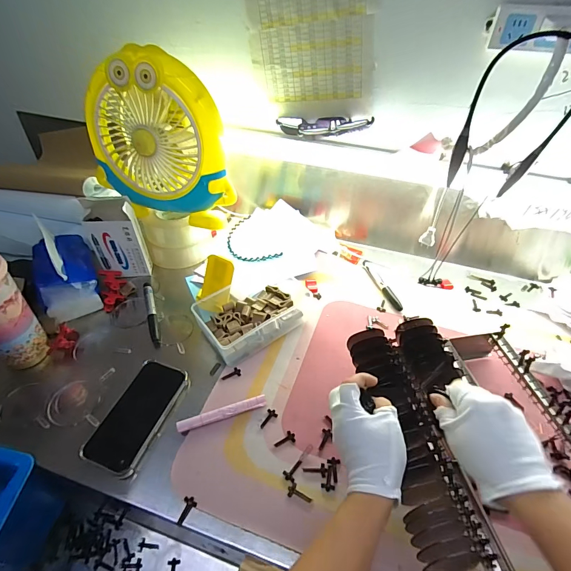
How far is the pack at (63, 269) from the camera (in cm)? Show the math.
Edge pixels: (37, 217), (57, 323)
Real size ≈ 18.7 cm
Size in pixels = sqrt((57 - 37)^2 + (323 - 217)^2) = 108 px
Focal length ≈ 350 px
Depth = focal length * real size / size in pixels = 350 * 18.7 / 108 = 60.6 cm
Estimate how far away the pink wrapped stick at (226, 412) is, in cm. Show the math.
Edge pixels: (176, 428), (265, 399)
Real size ≈ 13.0 cm
Size in pixels = sqrt((265 - 176)^2 + (428 - 399)^2) = 94 px
Depth = focal length * real size / size in pixels = 350 * 13.0 / 94 = 48.4 cm
